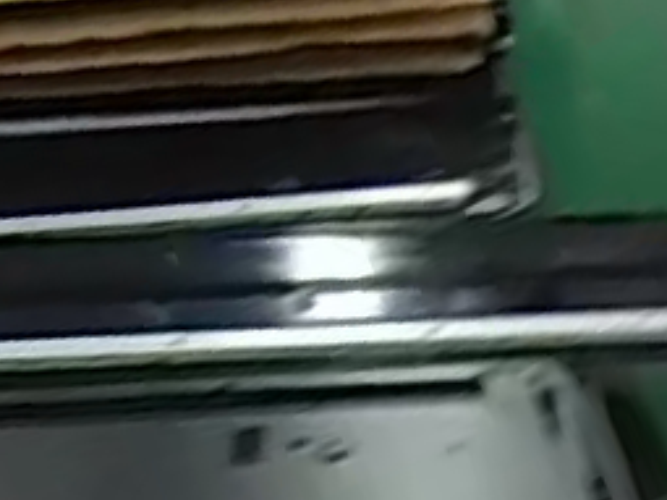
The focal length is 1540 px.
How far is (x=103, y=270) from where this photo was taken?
0.661 metres

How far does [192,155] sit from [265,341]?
21.3cm

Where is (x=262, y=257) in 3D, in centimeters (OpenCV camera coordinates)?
(-3.0, 0.3, 65.2)

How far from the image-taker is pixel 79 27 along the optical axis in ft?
2.453

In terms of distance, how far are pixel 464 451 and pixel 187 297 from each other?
0.496 feet

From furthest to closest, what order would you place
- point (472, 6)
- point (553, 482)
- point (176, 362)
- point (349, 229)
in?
1. point (472, 6)
2. point (349, 229)
3. point (176, 362)
4. point (553, 482)

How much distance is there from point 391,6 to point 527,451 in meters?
0.285

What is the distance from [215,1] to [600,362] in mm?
284

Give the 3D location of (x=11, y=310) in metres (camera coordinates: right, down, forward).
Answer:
(-0.129, 0.024, 0.623)

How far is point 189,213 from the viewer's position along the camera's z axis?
69.7 cm

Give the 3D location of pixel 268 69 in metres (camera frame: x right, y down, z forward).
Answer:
(-0.033, -0.092, 0.779)

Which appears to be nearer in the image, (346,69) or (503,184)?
(503,184)

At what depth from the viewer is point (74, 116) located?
802mm

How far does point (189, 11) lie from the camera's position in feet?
2.487

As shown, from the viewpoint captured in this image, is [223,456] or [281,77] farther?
[281,77]

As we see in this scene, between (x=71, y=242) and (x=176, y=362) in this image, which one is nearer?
(x=176, y=362)

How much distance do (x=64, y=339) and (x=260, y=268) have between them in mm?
93

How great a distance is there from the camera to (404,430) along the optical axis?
544mm

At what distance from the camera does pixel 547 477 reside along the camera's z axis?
1.760 feet

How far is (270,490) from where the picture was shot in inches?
21.21

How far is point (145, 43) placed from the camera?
0.754 meters

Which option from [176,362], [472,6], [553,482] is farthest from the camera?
[472,6]

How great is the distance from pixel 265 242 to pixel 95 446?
0.145 m
